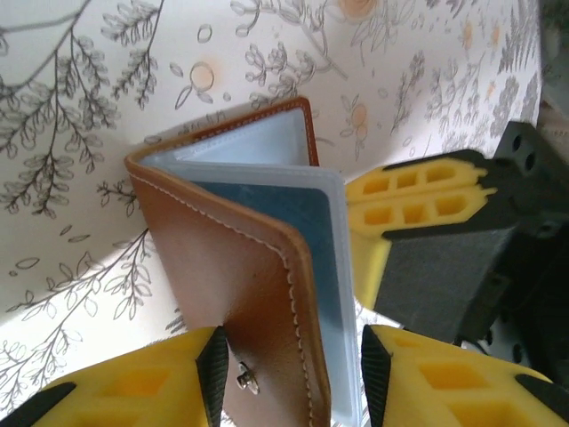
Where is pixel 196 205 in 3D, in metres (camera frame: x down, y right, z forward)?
(-0.002, -0.022, 0.084)

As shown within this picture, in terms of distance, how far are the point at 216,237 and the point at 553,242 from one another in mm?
100

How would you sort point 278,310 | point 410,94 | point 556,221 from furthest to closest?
point 410,94 > point 556,221 > point 278,310

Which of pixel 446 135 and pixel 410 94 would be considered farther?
pixel 446 135

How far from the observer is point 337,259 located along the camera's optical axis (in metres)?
0.081

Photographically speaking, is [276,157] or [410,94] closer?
[276,157]

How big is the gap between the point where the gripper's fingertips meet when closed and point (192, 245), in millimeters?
38

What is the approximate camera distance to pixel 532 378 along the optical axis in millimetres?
62

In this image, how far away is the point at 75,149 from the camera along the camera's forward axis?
0.098 meters

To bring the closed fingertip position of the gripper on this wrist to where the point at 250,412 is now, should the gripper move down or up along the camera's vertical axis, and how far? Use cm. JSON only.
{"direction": "down", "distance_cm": 3.3}

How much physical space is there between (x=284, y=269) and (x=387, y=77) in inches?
6.43

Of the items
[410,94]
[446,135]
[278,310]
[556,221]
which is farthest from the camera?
[446,135]

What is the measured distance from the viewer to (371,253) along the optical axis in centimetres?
11.5

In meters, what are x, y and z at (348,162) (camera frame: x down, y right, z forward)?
(-0.028, 0.033, 0.188)

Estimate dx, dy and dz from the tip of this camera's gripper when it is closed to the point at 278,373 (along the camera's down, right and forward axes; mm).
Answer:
(6, -4, -6)

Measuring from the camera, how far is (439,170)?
0.444 ft

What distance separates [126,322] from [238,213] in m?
0.077

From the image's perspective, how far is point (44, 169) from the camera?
9.4 cm

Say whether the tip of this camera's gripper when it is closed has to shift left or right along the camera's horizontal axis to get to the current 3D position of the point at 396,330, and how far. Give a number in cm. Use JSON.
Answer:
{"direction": "right", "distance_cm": 2.5}

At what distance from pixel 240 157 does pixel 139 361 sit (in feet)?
0.275

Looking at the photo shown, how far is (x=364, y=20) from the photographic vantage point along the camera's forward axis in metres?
0.169

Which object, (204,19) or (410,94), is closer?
(204,19)

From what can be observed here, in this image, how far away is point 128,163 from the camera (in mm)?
105

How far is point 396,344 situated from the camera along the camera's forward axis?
77 millimetres

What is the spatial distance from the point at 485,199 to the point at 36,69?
134 mm

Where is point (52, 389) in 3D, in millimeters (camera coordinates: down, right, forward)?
(32, -43, 62)

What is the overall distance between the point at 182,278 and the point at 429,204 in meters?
0.087
